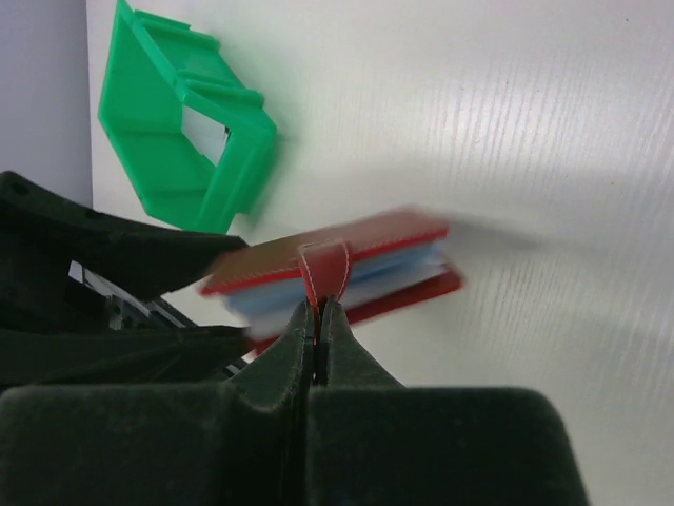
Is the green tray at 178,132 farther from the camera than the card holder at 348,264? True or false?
True
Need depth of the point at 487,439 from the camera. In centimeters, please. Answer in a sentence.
The distance between the lens and the point at 487,439 is 3.1 cm.
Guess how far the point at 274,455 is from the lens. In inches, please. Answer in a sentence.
In camera coordinates, the point at 274,455 has a depth of 2.1 in.
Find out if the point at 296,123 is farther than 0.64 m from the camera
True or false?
False
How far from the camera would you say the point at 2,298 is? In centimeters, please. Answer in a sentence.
The estimated depth of the point at 2,298 from the camera is 17.2 cm.
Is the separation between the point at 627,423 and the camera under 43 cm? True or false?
True
